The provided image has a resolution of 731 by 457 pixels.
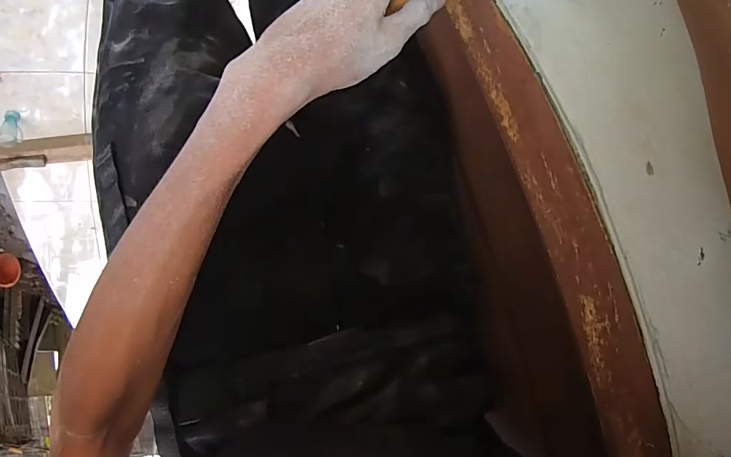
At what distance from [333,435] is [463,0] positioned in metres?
0.34

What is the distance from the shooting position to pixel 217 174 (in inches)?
8.87

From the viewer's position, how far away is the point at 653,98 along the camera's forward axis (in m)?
0.20

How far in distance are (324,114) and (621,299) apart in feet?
0.83

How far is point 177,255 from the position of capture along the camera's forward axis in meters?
0.23

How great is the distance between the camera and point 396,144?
367 millimetres

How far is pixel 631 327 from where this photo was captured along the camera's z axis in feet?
0.69

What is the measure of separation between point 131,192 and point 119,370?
14.5cm

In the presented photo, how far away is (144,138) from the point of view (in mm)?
311

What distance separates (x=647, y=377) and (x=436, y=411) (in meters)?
0.15

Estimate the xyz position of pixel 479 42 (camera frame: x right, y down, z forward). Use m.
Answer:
(0.084, -0.143, 0.313)

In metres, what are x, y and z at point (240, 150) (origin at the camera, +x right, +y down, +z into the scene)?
(-0.066, -0.041, 0.228)

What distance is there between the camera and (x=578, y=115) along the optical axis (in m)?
0.24

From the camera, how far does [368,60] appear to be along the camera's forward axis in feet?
0.81

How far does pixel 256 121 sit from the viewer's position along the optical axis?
0.747ft

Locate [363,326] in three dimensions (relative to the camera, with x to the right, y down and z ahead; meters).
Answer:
(-0.002, 0.070, 0.317)
